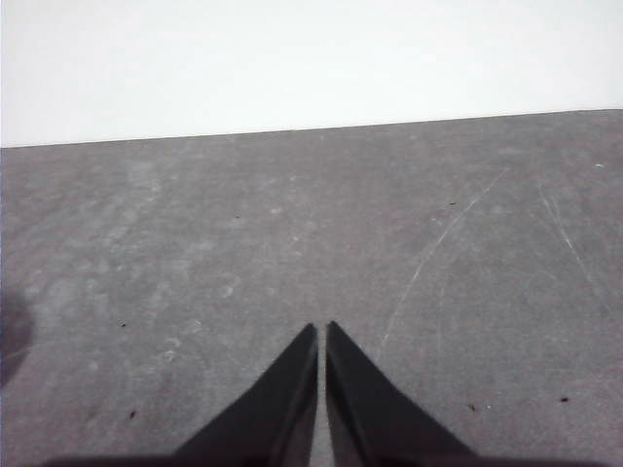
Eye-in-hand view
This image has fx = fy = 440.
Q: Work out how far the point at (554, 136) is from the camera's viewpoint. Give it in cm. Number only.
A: 61.6
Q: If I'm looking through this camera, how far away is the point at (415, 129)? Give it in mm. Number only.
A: 679
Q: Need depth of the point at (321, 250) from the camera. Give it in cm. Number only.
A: 39.9
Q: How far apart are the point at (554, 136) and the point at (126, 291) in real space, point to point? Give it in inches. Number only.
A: 22.8
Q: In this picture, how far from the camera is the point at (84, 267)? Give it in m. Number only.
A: 0.396
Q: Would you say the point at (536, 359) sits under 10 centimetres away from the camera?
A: No.
